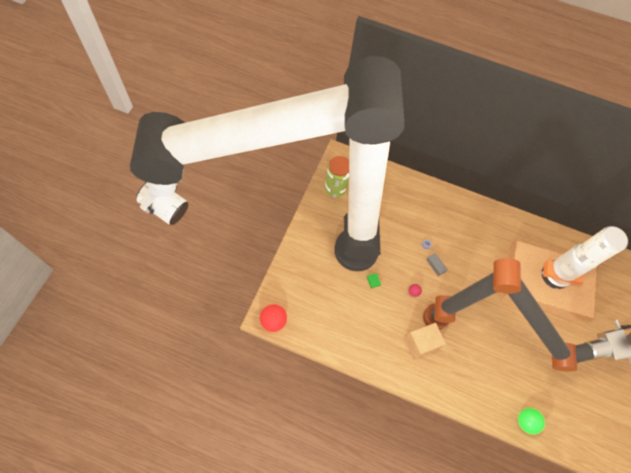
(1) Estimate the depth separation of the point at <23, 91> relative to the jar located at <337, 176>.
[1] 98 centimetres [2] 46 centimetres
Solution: [1] 98 centimetres
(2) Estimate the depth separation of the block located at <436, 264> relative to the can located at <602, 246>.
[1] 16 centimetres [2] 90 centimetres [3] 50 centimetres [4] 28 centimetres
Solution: [4] 28 centimetres
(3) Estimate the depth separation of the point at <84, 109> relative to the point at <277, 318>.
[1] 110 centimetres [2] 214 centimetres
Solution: [1] 110 centimetres
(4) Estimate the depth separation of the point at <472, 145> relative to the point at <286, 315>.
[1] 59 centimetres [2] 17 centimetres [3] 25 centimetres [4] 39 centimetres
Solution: [3] 25 centimetres
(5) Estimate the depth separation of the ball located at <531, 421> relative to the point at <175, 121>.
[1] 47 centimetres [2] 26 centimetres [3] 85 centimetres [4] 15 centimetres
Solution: [2] 26 centimetres
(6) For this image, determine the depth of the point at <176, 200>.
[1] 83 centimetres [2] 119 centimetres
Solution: [2] 119 centimetres
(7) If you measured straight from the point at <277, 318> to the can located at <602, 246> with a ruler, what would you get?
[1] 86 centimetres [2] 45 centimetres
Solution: [1] 86 centimetres
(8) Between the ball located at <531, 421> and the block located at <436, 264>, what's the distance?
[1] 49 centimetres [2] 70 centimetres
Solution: [1] 49 centimetres
